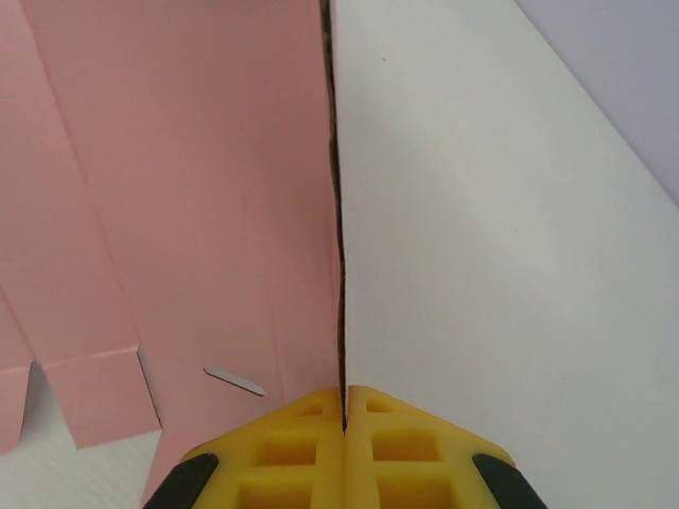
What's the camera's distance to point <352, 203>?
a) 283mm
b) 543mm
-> a
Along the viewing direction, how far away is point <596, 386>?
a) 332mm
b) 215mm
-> a
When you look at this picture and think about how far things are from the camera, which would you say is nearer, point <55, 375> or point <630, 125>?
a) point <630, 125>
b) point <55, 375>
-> b
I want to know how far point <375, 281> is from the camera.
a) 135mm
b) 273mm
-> b
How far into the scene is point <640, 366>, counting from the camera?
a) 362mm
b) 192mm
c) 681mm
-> a
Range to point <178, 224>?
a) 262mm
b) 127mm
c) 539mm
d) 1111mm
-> b
